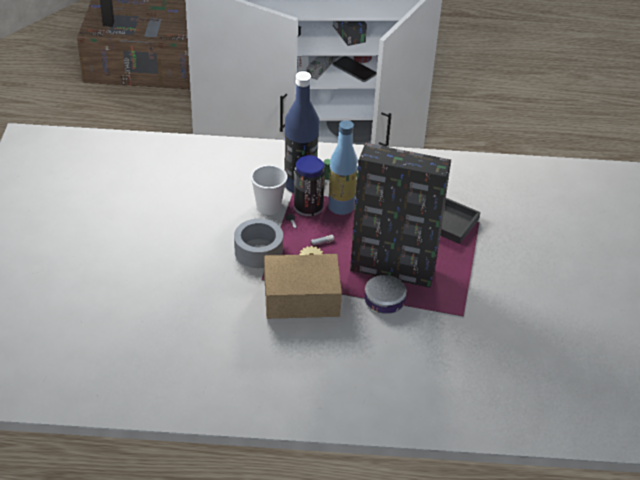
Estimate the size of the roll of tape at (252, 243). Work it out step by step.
Physical size: about 10.2 cm
Opposite edges: (234, 243), (282, 243)
Size in the image = 282 - 234 = 48 px
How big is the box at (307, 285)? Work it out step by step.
Physical size: about 15.1 cm
Opposite edges: (265, 287), (340, 285)
Size in the image = sqrt((340 - 265)^2 + (287 - 285)^2) = 75 px
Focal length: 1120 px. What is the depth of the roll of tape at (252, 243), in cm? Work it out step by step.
Distance from the camera = focal length * physical size / size in the image = 1120 * 10.2 / 48 = 238.0 cm
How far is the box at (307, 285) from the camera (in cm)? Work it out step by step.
Distance from the camera = focal length * physical size / size in the image = 1120 * 15.1 / 75 = 225.5 cm
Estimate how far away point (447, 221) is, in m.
2.512
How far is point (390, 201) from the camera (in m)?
2.231
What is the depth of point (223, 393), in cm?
214.6
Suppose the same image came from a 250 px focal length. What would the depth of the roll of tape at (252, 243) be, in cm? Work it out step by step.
Distance from the camera = focal length * physical size / size in the image = 250 * 10.2 / 48 = 53.1 cm
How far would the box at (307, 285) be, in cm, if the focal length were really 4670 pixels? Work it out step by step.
Distance from the camera = focal length * physical size / size in the image = 4670 * 15.1 / 75 = 940.2 cm
